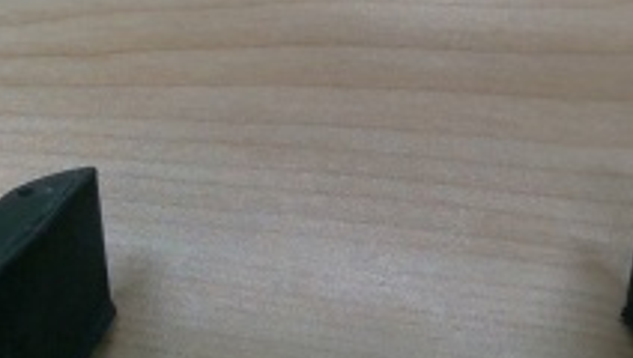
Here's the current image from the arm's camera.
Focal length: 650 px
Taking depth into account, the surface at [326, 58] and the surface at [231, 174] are 0.030 metres apart.
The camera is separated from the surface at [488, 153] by 0.116 metres.
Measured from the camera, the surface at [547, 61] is 0.125 metres away.
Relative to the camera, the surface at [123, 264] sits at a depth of 0.106 metres.
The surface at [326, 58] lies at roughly 0.125 metres from the camera.
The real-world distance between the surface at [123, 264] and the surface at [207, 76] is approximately 0.039 metres.
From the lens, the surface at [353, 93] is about 0.121 metres away.
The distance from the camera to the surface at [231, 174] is 0.113 metres.
